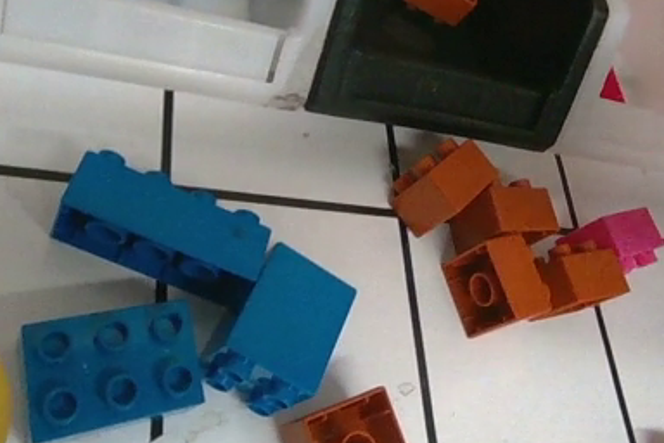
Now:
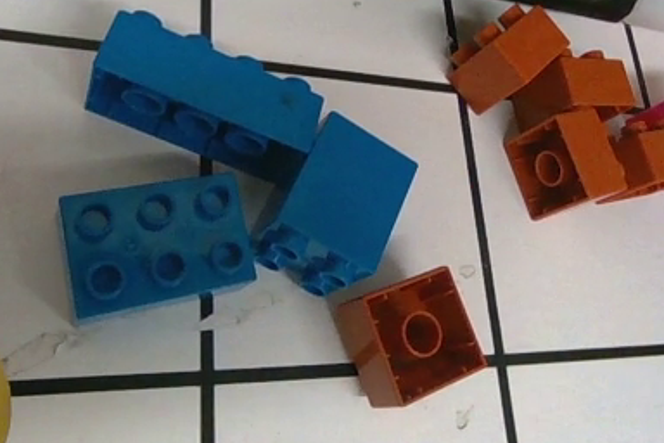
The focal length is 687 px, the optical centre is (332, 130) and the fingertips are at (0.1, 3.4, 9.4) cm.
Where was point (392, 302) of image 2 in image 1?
[332, 422]
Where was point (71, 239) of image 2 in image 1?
[31, 365]
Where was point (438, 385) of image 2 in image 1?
out of view
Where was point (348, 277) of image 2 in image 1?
[290, 400]
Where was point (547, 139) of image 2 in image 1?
[479, 262]
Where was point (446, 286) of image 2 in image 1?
[383, 406]
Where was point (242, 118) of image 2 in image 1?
[196, 250]
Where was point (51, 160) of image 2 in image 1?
[15, 286]
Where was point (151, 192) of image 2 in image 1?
[108, 320]
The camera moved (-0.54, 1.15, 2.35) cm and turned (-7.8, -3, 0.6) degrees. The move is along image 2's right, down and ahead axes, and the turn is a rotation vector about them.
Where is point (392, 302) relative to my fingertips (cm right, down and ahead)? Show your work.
In image 1: (332, 422)
Lens distortion: small
Corrected for the turn = (332, 422) rotated by (7.8, 3, -0.6) degrees = (370, 317)
Parallax in x = 370 − 392 = -22 px
Pixels from centre = 370 − 332 = 38 px
Depth = (focal length × move right − pixels from centre × move ahead) ÷ parallax = (687 × (-0.54) − 38 × 2.35) ÷ (-22) = (-370.98 − 89.3) ÷ (-22) = -460.28 ÷ (-22) = 20.9 cm
Right of the camera = (x − centre x) × depth ÷ focal length = (392 − 332) × 20.9 ÷ 687 = 1.8 cm
Down from the camera = (y − centre y) × depth ÷ focal length = (302 − 130) × 20.9 ÷ 687 = 5.2 cm
From the fingertips = (right, down, depth) − fingertips = (1.8, 5.2, 20.9) − (0.1, 3.4, 9.4) = (1.7, 1.8, 11.5) cm
Is that point where the fingertips would close? no
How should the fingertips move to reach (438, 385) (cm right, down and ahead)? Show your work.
In image 1: out of view, so can't triangulate
Depth by eye ≈ 19.2 cm
Right of the camera = (x − centre x) × depth ÷ focal length = (438 − 332) × 19.2 ÷ 687 = 3.0 cm
Down from the camera = (y − centre y) × depth ÷ focal length = (385 − 130) × 19.2 ÷ 687 = 7.1 cm
From the fingertips = (right, down, depth) − fingertips = (3.0, 7.1, 19.2) − (0.1, 3.4, 9.4) = (2.9, 3.7, 9.8) cm
Is that point where the fingertips would close? no
